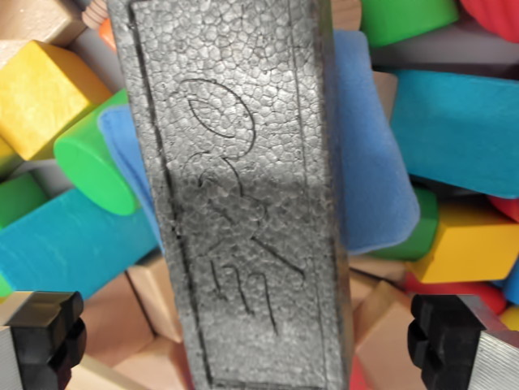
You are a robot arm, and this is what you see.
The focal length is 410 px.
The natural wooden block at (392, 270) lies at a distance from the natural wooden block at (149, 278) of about 0.125 m.
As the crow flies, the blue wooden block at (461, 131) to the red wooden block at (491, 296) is 0.105 m.
